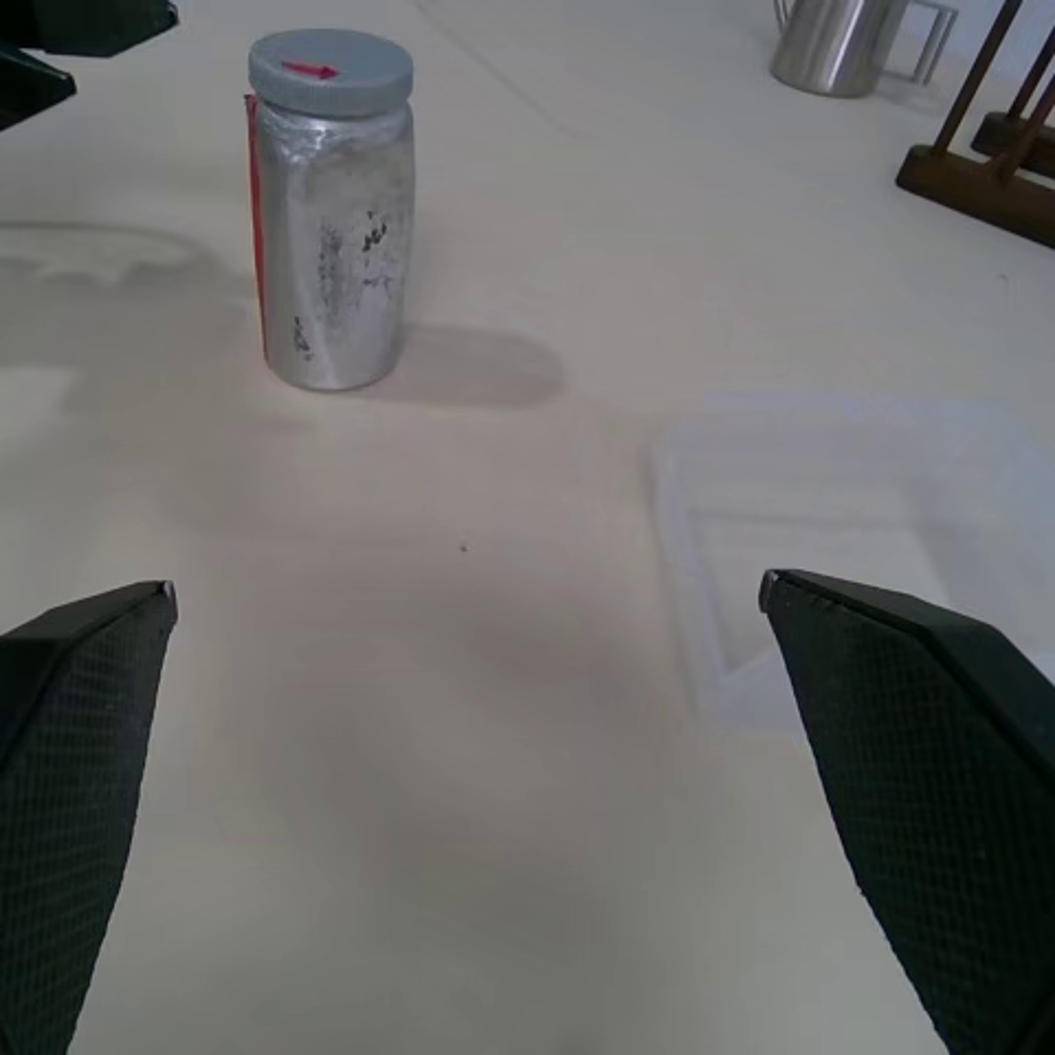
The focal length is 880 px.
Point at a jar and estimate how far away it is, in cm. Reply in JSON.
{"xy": [328, 223], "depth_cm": 26.6}
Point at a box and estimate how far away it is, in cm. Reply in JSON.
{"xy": [906, 541], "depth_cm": 27.7}
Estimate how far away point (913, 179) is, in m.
0.47
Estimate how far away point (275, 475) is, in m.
0.28
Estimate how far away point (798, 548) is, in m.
0.27
